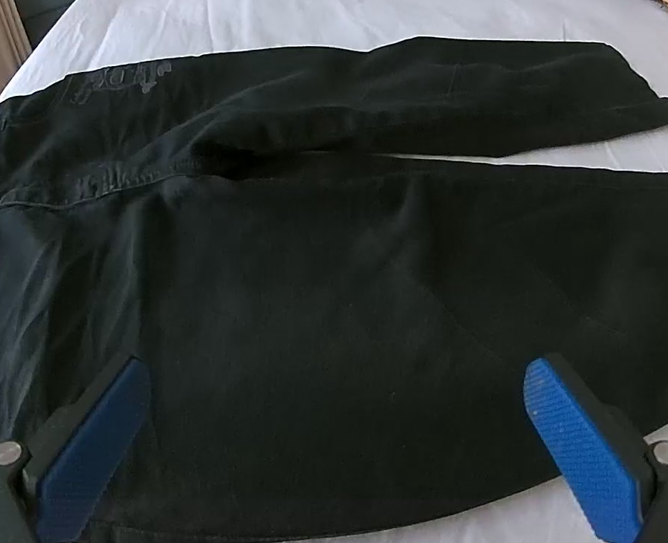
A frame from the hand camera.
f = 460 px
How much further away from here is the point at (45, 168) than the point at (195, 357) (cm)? ~9.2 cm.
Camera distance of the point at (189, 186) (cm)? ~29.1 cm.
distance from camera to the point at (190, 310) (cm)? ~24.2 cm.
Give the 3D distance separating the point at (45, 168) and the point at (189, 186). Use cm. ~14.7 cm.
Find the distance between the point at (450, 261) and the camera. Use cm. ~26.4 cm.
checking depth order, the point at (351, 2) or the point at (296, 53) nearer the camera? The point at (296, 53).
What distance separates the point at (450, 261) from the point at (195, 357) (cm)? ~15.3 cm.
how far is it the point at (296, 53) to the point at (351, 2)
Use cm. ~18.3 cm.
